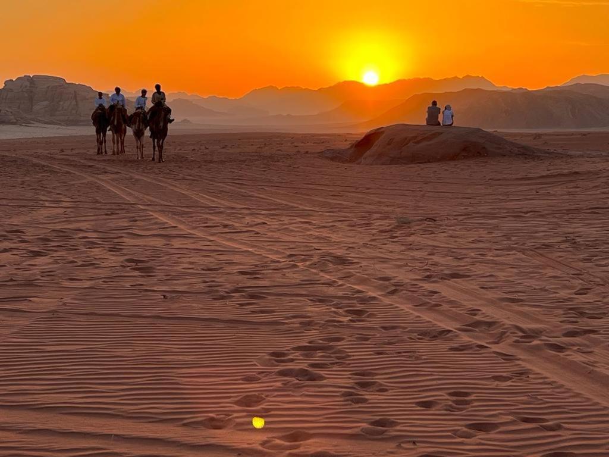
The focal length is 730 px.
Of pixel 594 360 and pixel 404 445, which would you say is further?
pixel 594 360

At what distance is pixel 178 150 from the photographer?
34.6 metres

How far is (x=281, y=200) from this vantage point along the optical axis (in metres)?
15.2

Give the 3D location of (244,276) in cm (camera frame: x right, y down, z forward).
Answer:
(-67, 53, 817)

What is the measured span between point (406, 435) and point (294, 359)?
1.41 metres

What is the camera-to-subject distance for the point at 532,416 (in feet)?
14.7

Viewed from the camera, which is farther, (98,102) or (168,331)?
(98,102)

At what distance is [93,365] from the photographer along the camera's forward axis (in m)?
5.25

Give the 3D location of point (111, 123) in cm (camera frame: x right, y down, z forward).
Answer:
(-737, -401, 2800)

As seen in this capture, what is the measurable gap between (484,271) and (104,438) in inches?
212

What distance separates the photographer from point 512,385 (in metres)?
4.96

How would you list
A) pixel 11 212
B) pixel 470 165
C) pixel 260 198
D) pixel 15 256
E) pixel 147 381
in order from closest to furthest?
pixel 147 381 → pixel 15 256 → pixel 11 212 → pixel 260 198 → pixel 470 165

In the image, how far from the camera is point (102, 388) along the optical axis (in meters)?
4.81

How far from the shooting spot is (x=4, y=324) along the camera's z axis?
619 centimetres

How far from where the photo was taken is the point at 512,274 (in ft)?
27.0

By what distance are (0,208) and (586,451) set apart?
11.6 metres

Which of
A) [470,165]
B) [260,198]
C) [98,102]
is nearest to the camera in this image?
[260,198]

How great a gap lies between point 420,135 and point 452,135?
1145mm

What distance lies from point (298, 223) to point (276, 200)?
10.1 feet

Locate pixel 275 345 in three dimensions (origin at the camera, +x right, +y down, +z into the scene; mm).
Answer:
(-227, 920, 5777)

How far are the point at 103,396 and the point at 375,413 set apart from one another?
173 centimetres

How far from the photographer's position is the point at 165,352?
5574 millimetres
